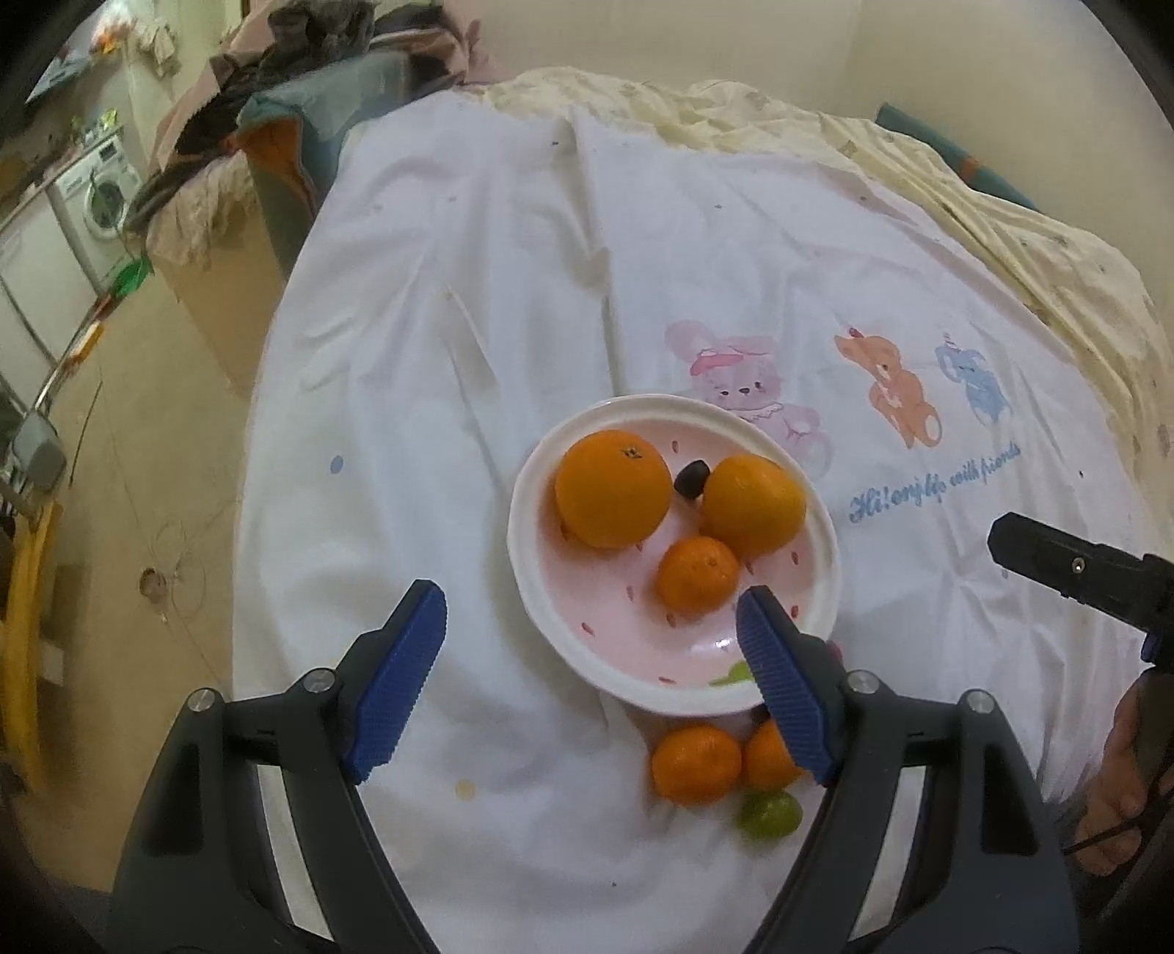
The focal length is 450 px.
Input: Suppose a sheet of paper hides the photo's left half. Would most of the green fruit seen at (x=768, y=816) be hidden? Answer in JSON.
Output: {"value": "no"}
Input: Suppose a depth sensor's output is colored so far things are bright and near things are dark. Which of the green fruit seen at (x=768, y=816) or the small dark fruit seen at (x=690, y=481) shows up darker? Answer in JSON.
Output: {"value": "the green fruit"}
